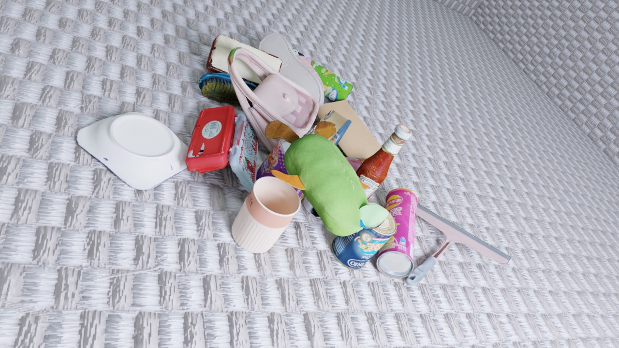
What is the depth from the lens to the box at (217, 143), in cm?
85.2
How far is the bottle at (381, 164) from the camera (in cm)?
91.5
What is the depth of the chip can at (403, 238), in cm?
91.2
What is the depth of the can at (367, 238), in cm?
81.1
